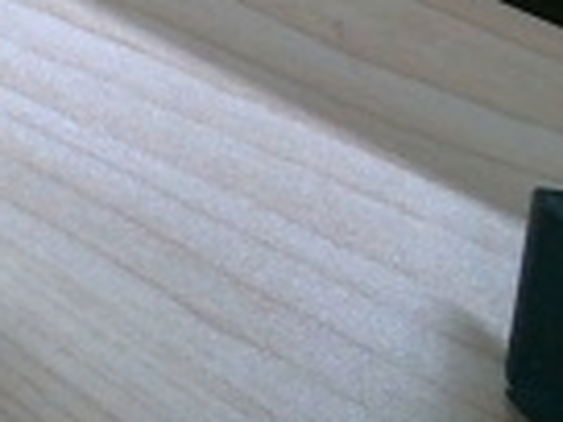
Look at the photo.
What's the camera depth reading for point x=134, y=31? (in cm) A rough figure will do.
Seen from the camera, point x=134, y=31 lies at a depth of 13cm.
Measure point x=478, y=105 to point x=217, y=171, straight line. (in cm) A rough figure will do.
The distance separating point x=478, y=105 and point x=217, y=171 is roughly 4cm.
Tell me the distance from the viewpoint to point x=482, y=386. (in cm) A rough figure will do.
Point x=482, y=386 lies at roughly 11cm from the camera.
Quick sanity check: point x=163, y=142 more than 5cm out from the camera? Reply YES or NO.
YES
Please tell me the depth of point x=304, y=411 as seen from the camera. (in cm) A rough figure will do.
In camera coordinates, point x=304, y=411 has a depth of 11cm.
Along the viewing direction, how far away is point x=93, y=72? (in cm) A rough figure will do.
Point x=93, y=72 lies at roughly 12cm from the camera.
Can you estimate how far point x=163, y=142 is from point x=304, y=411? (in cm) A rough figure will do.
Straight-line distance, point x=304, y=411 to point x=163, y=142: 4cm.
